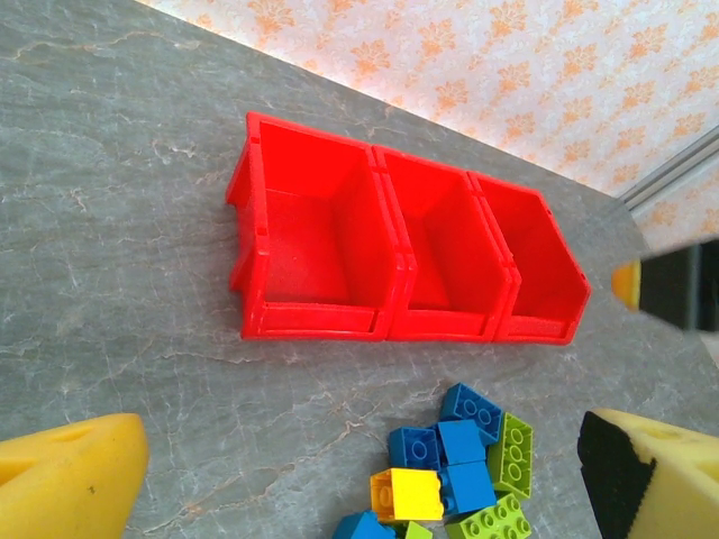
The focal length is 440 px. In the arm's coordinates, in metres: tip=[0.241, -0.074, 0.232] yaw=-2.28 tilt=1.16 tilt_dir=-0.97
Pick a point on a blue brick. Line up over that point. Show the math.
Blue brick: at (463, 403)
Going straight down, the gripper lands at: (171, 536)
Gap right in the picture ≈ 0.211 m
Gap up in the picture ≈ 0.106 m
Picture right, in the arm's axes = (cos(yaw), sin(yaw)) = (cos(-2.28), sin(-2.28)) = (-0.651, -0.759)
Picture up, in the arm's axes = (-sin(yaw), cos(yaw)) = (0.759, -0.651)
Move = gap right × picture right + gap up × picture up = 0.211 × (-0.651, -0.759) + 0.106 × (0.759, -0.651) = (-0.057, -0.229) m
Goal = tip + move = (0.241, -0.074) + (-0.057, -0.229) = (0.184, -0.303) m
Distance to move = √((-0.057)² + (-0.229)²) = 0.236 m
Lined up before the move (within 0.02 m)? 0.236 ≥ 0.02, so no
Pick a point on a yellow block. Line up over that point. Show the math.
Yellow block: at (406, 494)
Going straight down, the gripper lands at: (171, 536)
Gap right in the picture ≈ 0.142 m
Gap up in the picture ≈ 0.028 m
Picture right, in the arm's axes = (cos(yaw), sin(yaw)) = (cos(-2.28), sin(-2.28)) = (-0.651, -0.759)
Picture up, in the arm's axes = (-sin(yaw), cos(yaw)) = (0.759, -0.651)
Move = gap right × picture right + gap up × picture up = 0.142 × (-0.651, -0.759) + 0.028 × (0.759, -0.651) = (-0.071, -0.126) m
Goal = tip + move = (0.241, -0.074) + (-0.071, -0.126) = (0.170, -0.200) m
Distance to move = √((-0.071)² + (-0.126)²) = 0.145 m
Lined up before the move (within 0.02 m)? 0.145 ≥ 0.02, so no
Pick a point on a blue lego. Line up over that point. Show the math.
Blue lego: at (412, 446)
Going straight down, the gripper lands at: (171, 536)
Gap right in the picture ≈ 0.159 m
Gap up in the picture ≈ 0.065 m
Picture right, in the arm's axes = (cos(yaw), sin(yaw)) = (cos(-2.28), sin(-2.28)) = (-0.651, -0.759)
Picture up, in the arm's axes = (-sin(yaw), cos(yaw)) = (0.759, -0.651)
Move = gap right × picture right + gap up × picture up = 0.159 × (-0.651, -0.759) + 0.065 × (0.759, -0.651) = (-0.054, -0.163) m
Goal = tip + move = (0.241, -0.074) + (-0.054, -0.163) = (0.187, -0.237) m
Distance to move = √((-0.054)² + (-0.163)²) = 0.172 m
Lined up before the move (within 0.02 m)? 0.172 ≥ 0.02, so no
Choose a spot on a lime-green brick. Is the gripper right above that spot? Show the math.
Lime-green brick: at (510, 455)
Going straight down, the gripper lands at: (171, 536)
Gap right in the picture ≈ 0.255 m
Gap up in the picture ≈ 0.068 m
Picture right, in the arm's axes = (cos(yaw), sin(yaw)) = (cos(-2.28), sin(-2.28)) = (-0.651, -0.759)
Picture up, in the arm's axes = (-sin(yaw), cos(yaw)) = (0.759, -0.651)
Move = gap right × picture right + gap up × picture up = 0.255 × (-0.651, -0.759) + 0.068 × (0.759, -0.651) = (-0.114, -0.238) m
Goal = tip + move = (0.241, -0.074) + (-0.114, -0.238) = (0.127, -0.312) m
Distance to move = √((-0.114)² + (-0.238)²) = 0.264 m
Lined up (within 0.02 m)? 0.264 ≥ 0.02, so no
